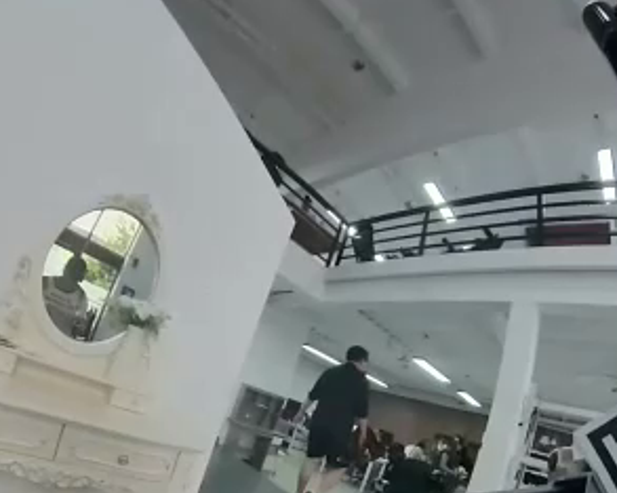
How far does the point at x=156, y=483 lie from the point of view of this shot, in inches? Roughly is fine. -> 31 inches
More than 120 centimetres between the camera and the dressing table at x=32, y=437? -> no
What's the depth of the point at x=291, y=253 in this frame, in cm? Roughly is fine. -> 401 centimetres
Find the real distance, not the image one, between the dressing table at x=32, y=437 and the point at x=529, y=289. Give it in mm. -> 3276 millimetres
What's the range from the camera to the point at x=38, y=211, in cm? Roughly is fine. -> 104 centimetres
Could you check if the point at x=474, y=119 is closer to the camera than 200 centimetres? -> no
